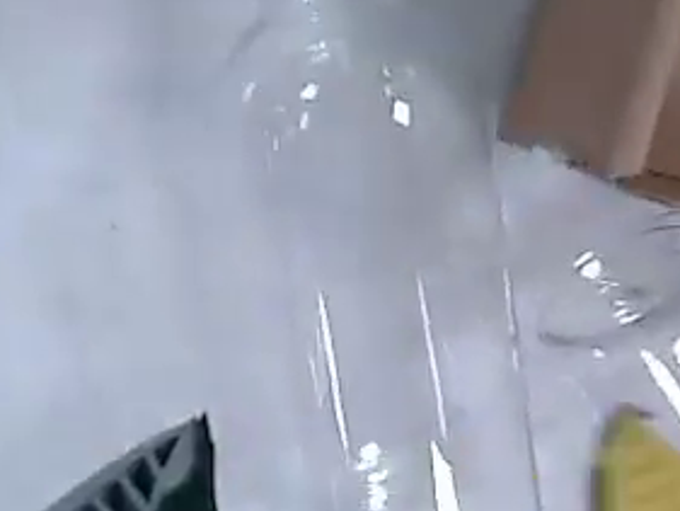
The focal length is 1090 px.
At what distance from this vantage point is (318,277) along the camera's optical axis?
7.60 inches

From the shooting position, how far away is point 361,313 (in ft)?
0.642

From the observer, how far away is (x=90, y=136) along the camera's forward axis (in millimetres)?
183

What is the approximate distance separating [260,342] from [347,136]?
0.040 meters

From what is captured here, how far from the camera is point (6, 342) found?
188 millimetres

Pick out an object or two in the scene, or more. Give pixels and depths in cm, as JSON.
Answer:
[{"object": "uncapped bottle", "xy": [378, 224], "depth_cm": 19.2}]

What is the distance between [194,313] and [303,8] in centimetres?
5.6

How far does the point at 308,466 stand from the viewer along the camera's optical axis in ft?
0.658

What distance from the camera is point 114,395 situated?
193mm

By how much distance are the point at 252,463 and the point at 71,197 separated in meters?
0.058

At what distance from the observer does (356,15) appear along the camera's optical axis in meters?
0.184

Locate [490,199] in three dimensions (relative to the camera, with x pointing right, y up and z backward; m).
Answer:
(0.026, 0.010, -0.194)

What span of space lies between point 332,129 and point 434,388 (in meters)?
0.051

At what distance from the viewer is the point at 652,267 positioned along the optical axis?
0.659 feet

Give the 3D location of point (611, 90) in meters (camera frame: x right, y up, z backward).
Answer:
(0.034, 0.021, -0.138)
